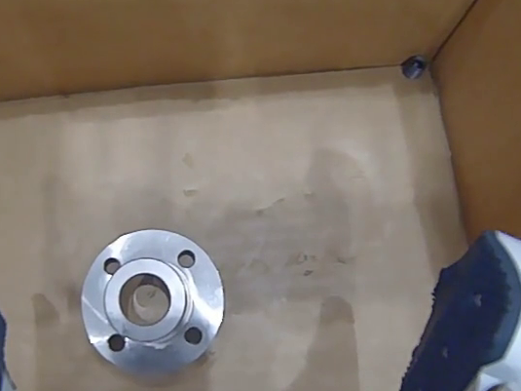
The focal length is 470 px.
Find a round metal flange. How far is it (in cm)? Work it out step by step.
Pixel: (152, 293)
Endpoints: (152, 229), (152, 373)
Span in pixels = 373 - 229 = 144 px
Physical span ≈ 5.5 cm
Depth = focal length × physical span / span in pixels = 470 × 5.5 / 144 = 18.0 cm
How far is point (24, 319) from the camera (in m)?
0.191
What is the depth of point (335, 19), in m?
0.168
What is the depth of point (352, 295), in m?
0.184
